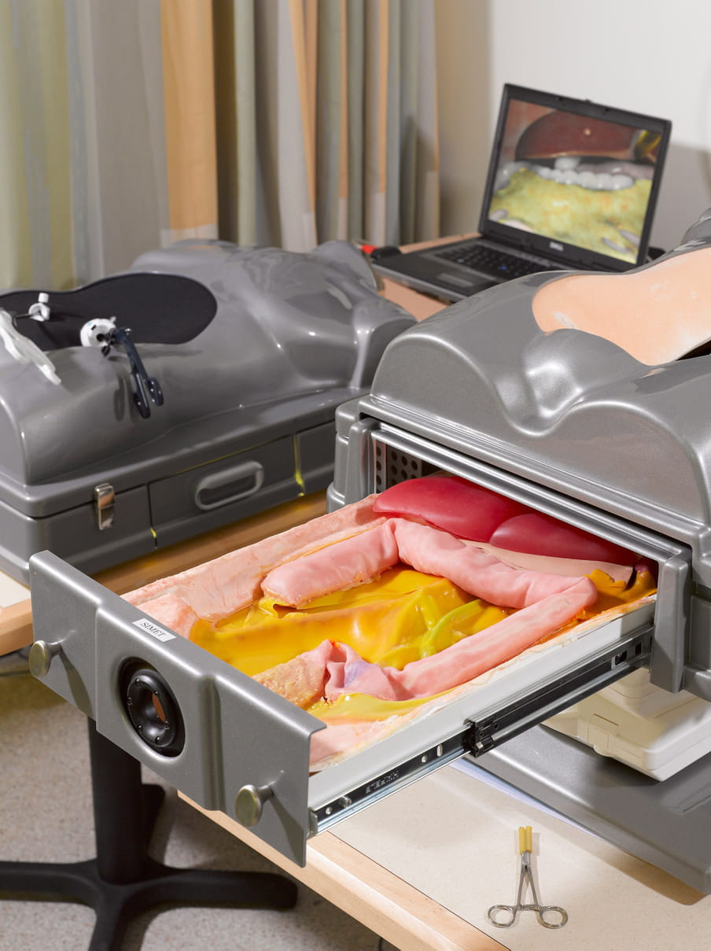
farther object (the laptop keyboard | the circular lens on drawer located at (152, 708)): laptop keyboard
farther object (the open drawer located at (278, 734) | point (139, 282)): point (139, 282)
farther object (point (518, 334) | point (433, 752)): point (518, 334)
distance camera to point (477, 588) (meters): 1.58
